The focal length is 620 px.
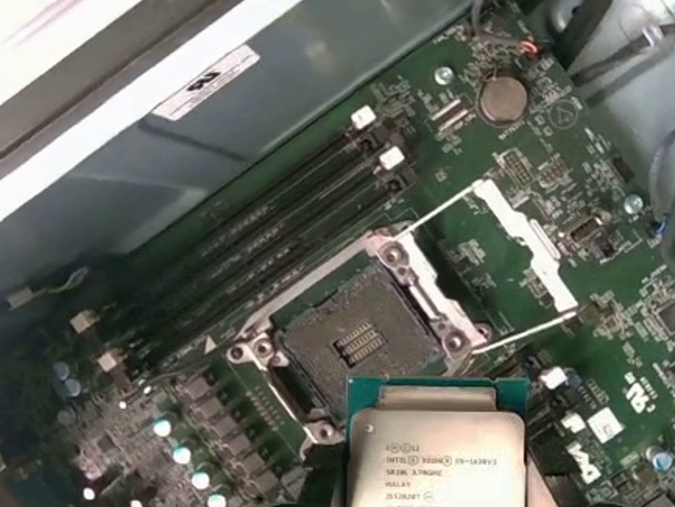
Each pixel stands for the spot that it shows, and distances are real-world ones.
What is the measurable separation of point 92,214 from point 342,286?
0.11m

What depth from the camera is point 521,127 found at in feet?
0.87

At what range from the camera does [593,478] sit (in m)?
0.27

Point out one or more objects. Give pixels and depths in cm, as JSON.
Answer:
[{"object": "cpu", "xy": [434, 482], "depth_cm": 14.6}, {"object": "dark square socket", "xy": [356, 347], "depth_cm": 27.9}]

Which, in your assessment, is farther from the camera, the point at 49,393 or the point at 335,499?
the point at 49,393

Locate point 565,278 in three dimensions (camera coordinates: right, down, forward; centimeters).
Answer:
(10.2, 1.1, 26.8)

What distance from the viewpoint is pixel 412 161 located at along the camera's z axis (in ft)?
0.89

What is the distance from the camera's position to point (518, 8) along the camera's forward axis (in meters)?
0.26

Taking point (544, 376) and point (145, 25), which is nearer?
point (145, 25)

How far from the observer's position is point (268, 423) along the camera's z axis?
0.29 m

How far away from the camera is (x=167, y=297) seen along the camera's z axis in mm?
289

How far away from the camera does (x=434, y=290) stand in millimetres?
264

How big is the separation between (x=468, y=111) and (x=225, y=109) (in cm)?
11.8

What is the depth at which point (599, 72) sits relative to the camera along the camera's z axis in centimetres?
27.1

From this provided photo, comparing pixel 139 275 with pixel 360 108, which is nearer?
pixel 360 108

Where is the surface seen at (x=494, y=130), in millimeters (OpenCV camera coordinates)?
(70, -55, 267)

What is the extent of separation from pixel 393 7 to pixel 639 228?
0.489 ft

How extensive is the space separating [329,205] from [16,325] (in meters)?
0.14
